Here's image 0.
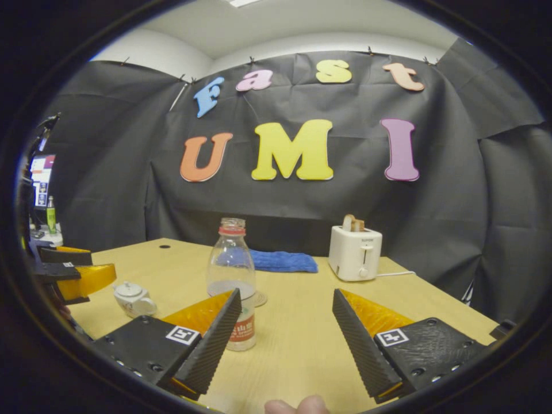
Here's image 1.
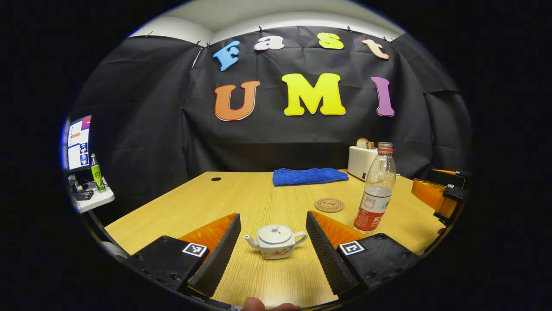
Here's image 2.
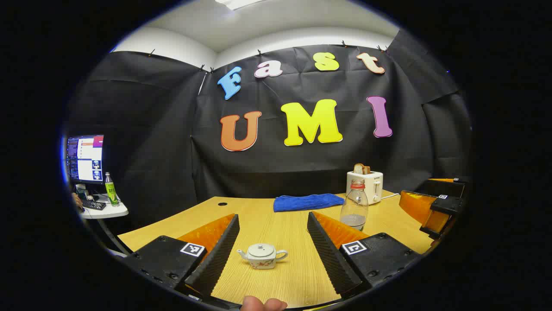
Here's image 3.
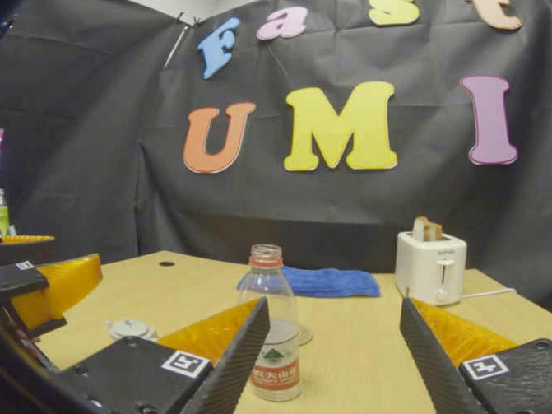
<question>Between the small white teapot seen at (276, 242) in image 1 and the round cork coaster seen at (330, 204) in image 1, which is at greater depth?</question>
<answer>The round cork coaster is further away.</answer>
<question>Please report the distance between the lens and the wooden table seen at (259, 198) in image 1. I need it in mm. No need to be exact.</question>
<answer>Depth: 450 mm.</answer>
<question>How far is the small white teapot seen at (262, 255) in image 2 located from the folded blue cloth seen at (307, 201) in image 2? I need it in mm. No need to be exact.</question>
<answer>The distance is about 470 mm.</answer>
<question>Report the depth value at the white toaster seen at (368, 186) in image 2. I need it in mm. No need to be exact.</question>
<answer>About 462 mm from the camera.</answer>
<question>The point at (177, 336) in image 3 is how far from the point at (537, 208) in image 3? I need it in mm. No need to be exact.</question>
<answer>My estimate is 809 mm.</answer>
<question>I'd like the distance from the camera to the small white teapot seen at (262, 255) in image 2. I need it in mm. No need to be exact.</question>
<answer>196 mm or so.</answer>
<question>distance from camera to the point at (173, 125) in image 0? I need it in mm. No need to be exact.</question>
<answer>About 1089 mm from the camera.</answer>
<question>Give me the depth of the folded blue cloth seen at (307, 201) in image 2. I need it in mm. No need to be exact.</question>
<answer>Looks like 628 mm.</answer>
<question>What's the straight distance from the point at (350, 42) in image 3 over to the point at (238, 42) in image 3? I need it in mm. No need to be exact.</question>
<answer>That's roughly 581 mm.</answer>
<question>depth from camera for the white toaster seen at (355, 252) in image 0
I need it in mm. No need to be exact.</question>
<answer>Depth: 447 mm.</answer>
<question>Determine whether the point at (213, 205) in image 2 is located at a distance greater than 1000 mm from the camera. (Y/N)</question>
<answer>N</answer>
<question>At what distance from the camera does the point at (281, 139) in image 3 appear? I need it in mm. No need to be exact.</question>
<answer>The point at (281, 139) in image 3 sits about 856 mm away.</answer>
